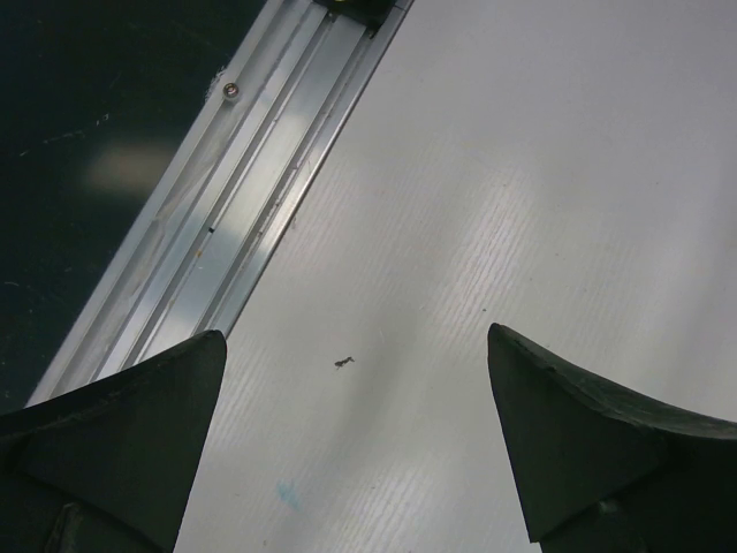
the spot at (516, 85) distance to camera (centimeters) ... 30.1
3D distance between the spot at (516, 85) and the spot at (589, 396) (centimeters) ... 26.8
closer to viewer the spot at (589, 396) vs the spot at (653, 179) ... spot at (589, 396)
the spot at (400, 134) depth from viewpoint (centimeters) ... 29.7
the spot at (400, 134) ↔ the spot at (106, 17) distance (centimeters) ... 21.6
depth of the spot at (382, 414) (centimeters) ... 27.5
camera-to-spot at (215, 326) distance (centimeters) ... 28.2
est. distance the spot at (215, 326) to the spot at (382, 414) (centimeters) ... 11.6
